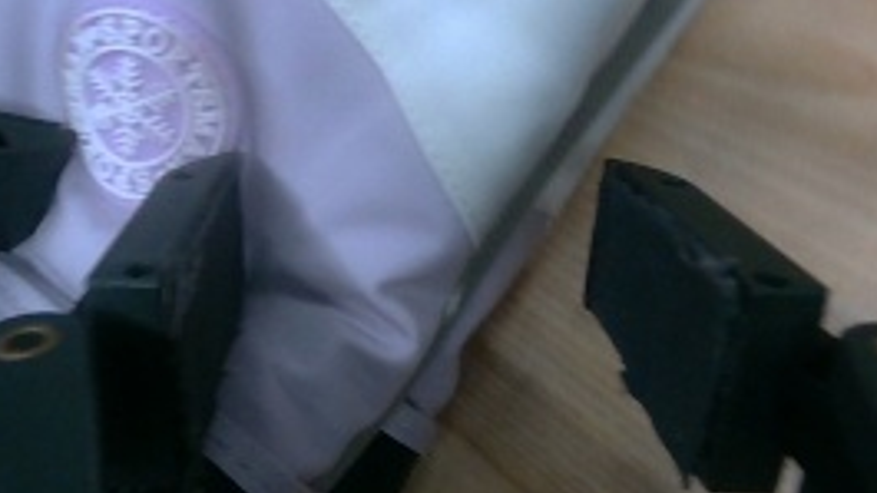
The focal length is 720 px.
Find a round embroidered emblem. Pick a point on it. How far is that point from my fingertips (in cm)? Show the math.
Where the fingertips would meet: at (403, 223), depth ~ 11.2 cm
Round embroidered emblem: at (143, 97), depth ~ 10.3 cm
Forward = object depth - fingertip depth = 10.3 - 11.2 = -0.9 cm
Right of the fingertips ~ -3.8 cm
Down from the fingertips ~ -1.9 cm
Total distance = sqrt(forward**2 + right**2 + down**2) = sqrt((-0.9)**2 + (-3.8)**2 + (-1.9)**2) = 4.3 cm
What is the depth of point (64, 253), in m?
0.100
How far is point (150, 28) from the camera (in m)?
0.100
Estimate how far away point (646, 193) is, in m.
0.085
